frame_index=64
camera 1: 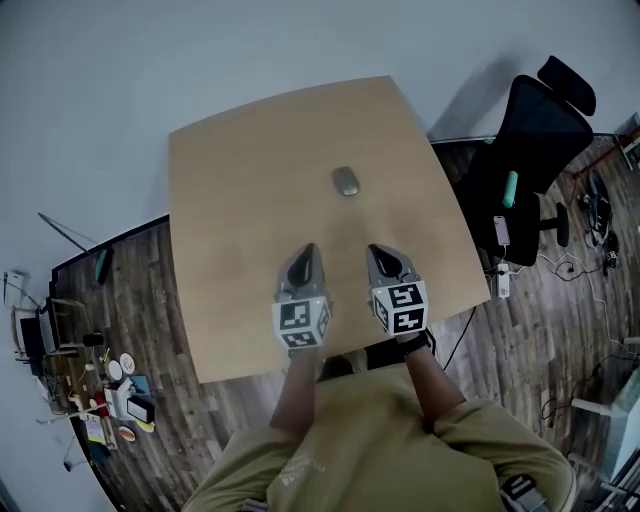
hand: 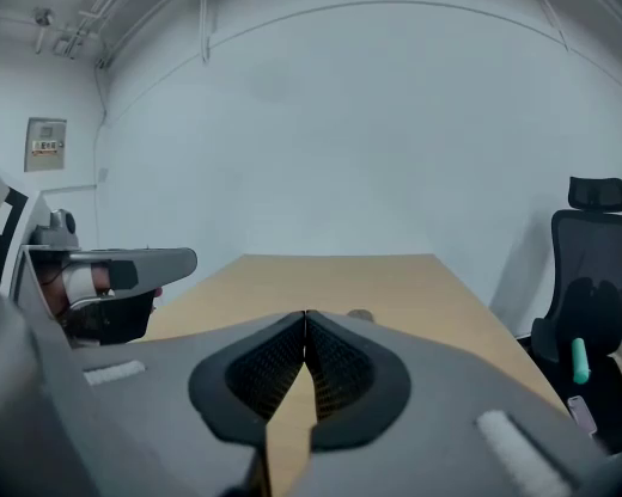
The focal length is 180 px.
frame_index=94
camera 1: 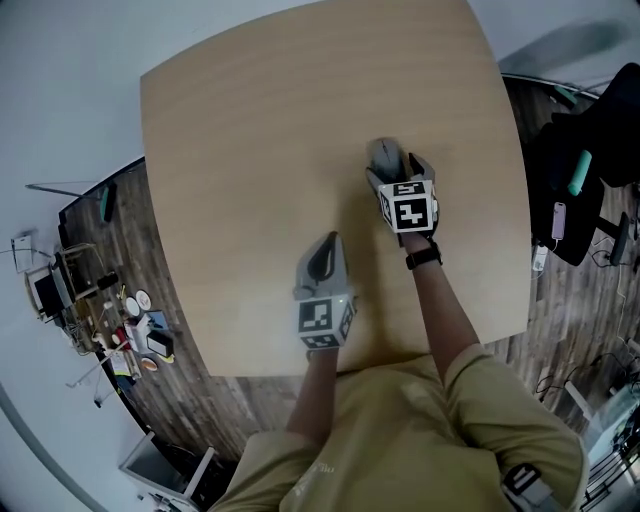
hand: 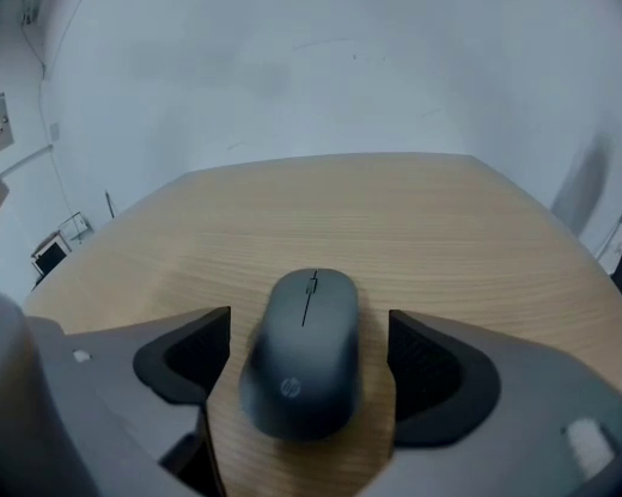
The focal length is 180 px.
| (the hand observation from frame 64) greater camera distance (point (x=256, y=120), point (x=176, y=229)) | Point (x=176, y=229) |
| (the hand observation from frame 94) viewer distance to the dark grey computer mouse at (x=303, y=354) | 0.089m |
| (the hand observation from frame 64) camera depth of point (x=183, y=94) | 0.782m |
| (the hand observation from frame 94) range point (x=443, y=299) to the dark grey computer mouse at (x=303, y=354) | 0.117m |
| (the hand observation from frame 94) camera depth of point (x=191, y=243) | 0.230m |
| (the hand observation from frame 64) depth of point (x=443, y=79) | 0.514m |
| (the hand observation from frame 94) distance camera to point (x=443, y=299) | 0.127m |
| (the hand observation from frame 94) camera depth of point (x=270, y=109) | 0.407m |
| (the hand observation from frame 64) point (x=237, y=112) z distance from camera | 0.770m |
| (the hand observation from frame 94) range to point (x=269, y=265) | 0.183m |
